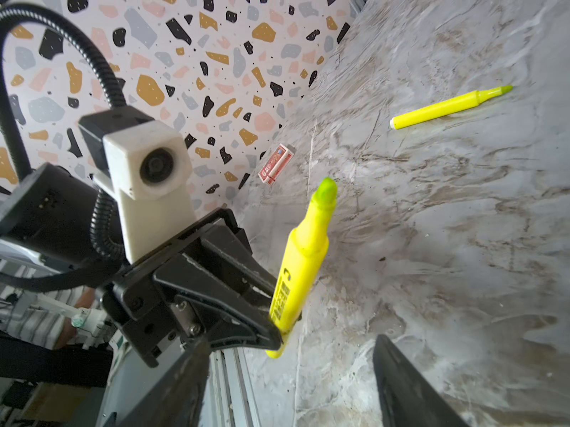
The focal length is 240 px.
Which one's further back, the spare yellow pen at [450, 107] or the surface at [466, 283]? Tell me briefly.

The spare yellow pen at [450, 107] is more distant.

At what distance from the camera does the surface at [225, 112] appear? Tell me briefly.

66.5 centimetres, roughly.

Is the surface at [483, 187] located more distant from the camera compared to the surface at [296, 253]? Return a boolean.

True

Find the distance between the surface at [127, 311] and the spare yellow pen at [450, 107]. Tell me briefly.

Roughly 34.3 centimetres.

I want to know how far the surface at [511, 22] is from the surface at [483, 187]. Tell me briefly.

Roughly 20.8 centimetres.

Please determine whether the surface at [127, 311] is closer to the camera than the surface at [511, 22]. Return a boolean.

True

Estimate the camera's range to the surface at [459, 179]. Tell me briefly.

I'd say 22.9 centimetres.

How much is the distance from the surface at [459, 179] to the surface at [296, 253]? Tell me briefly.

Close to 21.5 centimetres.

